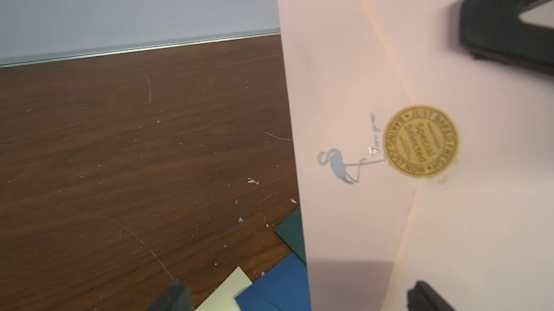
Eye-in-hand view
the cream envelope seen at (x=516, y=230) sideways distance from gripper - 0.080 metres right
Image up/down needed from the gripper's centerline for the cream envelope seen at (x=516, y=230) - Up
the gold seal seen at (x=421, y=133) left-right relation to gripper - Right
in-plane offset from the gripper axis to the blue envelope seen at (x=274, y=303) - 0.024 metres left / 0.181 metres down
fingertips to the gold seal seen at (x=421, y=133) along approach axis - 0.025 metres
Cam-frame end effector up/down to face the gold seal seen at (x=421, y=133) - Up
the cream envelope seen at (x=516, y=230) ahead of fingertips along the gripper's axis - 0.009 metres
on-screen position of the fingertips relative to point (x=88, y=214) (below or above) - Below
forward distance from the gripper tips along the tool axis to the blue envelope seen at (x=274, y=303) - 0.111 metres
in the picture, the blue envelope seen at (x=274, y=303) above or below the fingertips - Below
